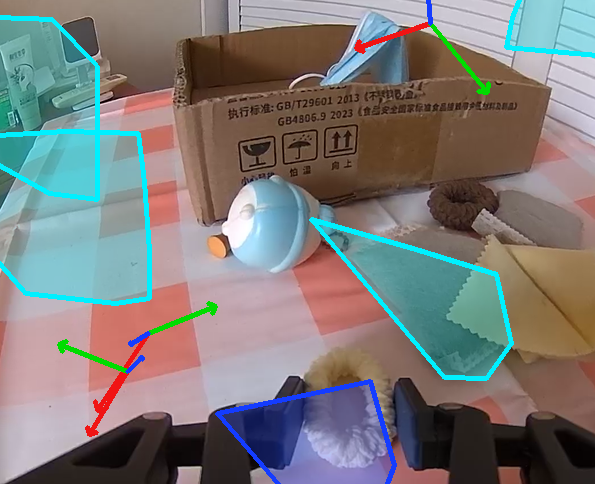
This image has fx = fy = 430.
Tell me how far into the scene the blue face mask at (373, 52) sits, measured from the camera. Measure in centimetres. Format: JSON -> {"value_cm": 33.3}
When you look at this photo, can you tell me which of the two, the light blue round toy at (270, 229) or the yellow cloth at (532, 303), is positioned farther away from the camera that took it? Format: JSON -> {"value": "light blue round toy"}
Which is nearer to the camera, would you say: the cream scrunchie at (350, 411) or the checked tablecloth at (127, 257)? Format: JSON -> {"value": "cream scrunchie"}
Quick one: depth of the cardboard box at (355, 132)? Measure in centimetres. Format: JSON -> {"value_cm": 24.1}
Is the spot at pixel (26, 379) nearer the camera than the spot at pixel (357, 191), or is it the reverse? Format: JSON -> {"value": "spot at pixel (26, 379)"}
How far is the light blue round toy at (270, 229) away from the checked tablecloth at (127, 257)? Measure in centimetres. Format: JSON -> {"value_cm": 9.8}
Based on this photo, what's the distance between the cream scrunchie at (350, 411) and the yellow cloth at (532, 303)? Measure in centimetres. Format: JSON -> {"value_cm": 9.3}
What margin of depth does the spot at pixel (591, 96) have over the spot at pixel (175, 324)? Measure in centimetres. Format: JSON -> {"value_cm": 20.9}
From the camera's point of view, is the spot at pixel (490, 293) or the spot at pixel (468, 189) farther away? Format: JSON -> {"value": "spot at pixel (468, 189)"}
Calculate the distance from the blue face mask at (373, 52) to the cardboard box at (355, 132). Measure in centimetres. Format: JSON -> {"value_cm": 13.7}
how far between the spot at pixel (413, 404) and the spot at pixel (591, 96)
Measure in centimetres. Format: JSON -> {"value_cm": 49.5}
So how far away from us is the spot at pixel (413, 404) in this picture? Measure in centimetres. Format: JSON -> {"value_cm": 10.8}
